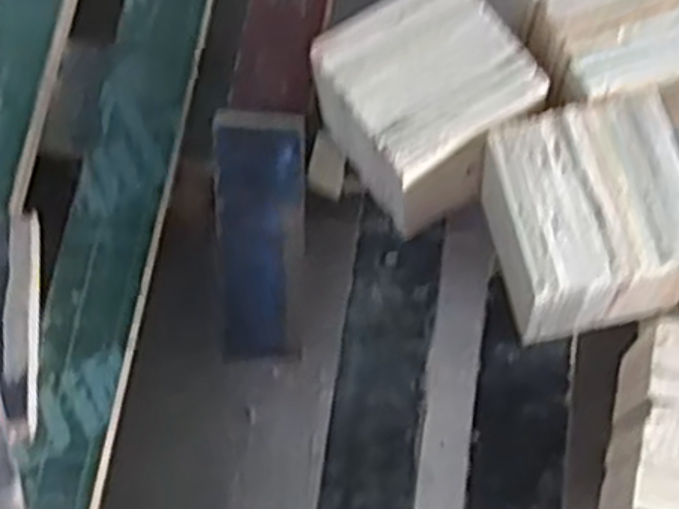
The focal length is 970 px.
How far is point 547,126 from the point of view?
0.49 metres

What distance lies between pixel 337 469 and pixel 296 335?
0.13m

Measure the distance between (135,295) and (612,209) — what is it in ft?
0.92

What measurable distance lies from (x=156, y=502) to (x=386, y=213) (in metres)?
0.25

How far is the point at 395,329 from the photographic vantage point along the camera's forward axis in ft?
1.84

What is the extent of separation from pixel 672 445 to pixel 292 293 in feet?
0.92

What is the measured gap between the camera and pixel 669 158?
1.589ft

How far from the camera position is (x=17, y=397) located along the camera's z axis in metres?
0.54

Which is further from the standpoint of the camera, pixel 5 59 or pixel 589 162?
pixel 5 59

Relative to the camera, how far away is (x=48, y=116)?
631mm

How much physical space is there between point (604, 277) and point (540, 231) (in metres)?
0.04

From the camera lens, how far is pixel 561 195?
1.578 ft

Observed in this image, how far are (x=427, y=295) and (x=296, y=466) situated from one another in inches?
6.75

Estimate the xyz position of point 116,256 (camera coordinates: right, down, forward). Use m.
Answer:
(-0.133, 0.001, 0.584)

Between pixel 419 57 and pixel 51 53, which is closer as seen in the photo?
pixel 419 57

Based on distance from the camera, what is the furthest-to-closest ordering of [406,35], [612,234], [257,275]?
1. [257,275]
2. [406,35]
3. [612,234]

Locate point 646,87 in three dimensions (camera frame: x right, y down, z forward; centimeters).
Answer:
(15.8, -8.6, 49.8)

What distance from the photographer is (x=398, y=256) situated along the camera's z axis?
0.57 metres

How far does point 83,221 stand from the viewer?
594 mm

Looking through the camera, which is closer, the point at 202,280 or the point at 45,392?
the point at 45,392

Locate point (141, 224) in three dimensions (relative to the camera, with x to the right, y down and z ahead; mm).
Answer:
(-119, -18, 589)

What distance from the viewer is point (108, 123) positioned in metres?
0.62

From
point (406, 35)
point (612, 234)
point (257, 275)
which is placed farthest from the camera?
point (257, 275)
